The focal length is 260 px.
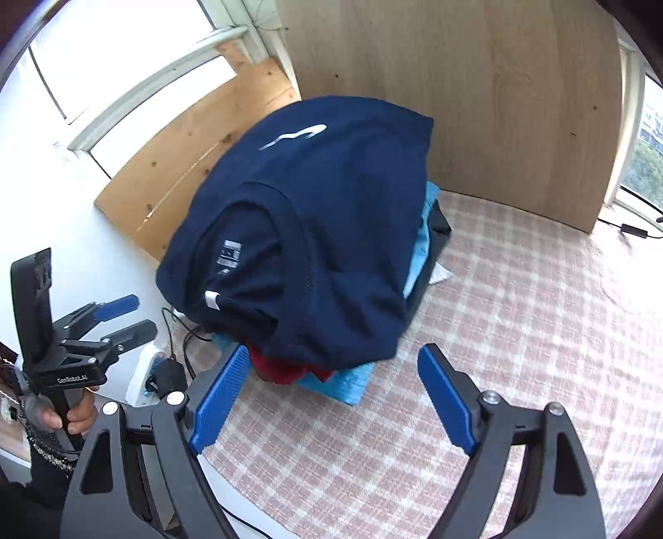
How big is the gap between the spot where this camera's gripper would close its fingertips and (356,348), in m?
0.018

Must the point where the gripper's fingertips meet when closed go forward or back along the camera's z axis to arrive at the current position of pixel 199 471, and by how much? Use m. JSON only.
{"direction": "back", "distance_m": 0.084}

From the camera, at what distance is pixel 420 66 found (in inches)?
9.85

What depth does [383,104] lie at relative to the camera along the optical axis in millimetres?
220

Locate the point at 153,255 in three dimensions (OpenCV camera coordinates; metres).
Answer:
(-0.274, -0.033, 0.326)

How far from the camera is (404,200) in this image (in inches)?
6.53

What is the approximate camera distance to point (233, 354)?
0.327 ft

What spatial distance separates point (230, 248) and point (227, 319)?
0.054 m

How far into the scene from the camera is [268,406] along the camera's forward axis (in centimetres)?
28.4

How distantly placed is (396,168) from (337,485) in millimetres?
314

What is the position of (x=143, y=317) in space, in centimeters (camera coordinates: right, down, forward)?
(-32.2, 7.0, 34.6)

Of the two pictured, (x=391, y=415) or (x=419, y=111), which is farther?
(x=419, y=111)

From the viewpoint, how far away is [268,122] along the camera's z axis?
9.99 inches

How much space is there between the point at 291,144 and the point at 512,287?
304 mm

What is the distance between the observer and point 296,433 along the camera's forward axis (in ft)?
0.839

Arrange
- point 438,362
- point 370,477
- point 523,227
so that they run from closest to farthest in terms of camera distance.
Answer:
1. point 438,362
2. point 370,477
3. point 523,227

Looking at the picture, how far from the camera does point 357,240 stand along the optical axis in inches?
6.26

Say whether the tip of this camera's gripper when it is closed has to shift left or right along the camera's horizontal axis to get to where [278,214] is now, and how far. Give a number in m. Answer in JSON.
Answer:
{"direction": "left", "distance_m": 0.038}

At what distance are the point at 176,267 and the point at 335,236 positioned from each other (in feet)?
0.583

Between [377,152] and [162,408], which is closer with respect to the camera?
[162,408]

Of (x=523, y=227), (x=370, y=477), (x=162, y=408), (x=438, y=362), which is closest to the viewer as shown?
(x=162, y=408)

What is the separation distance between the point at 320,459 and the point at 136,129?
52.5 centimetres

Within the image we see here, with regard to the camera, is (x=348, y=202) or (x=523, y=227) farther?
(x=523, y=227)

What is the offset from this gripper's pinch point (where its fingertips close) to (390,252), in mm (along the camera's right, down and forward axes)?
(35, -51, 23)

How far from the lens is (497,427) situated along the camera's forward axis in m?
0.054

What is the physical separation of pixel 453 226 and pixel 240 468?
44.8cm

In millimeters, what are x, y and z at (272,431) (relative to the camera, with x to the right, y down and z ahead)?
(-72, 189, 264)
